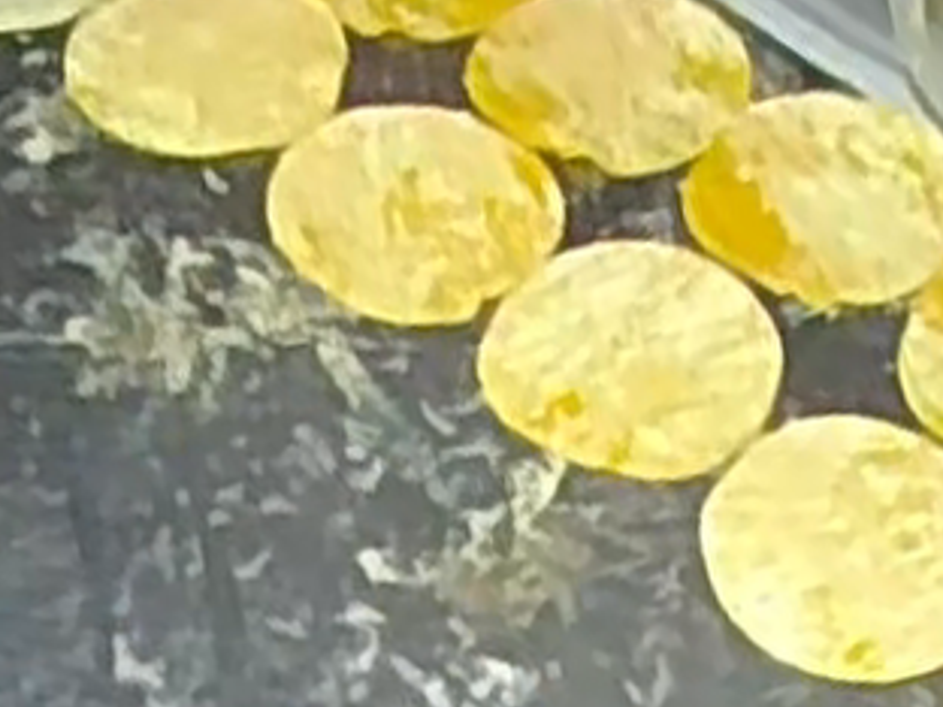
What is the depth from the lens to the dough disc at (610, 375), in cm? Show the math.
Opposite edges: (475, 362), (784, 360)
True size across the view ≈ 8.8 cm
Size in the image = sqrt((784 - 475)^2 + (362 - 360)^2) = 309 px
Focal length ≈ 2290 px
Distance = focal length * true size / size in the image = 2290 * 8.8 / 309 = 65.2 cm
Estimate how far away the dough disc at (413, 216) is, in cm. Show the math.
Opposite edges: (266, 215), (565, 215)
True size across the view ≈ 8.9 cm
Size in the image = 565 - 266 = 299 px
Distance = focal length * true size / size in the image = 2290 * 8.9 / 299 = 68.2 cm
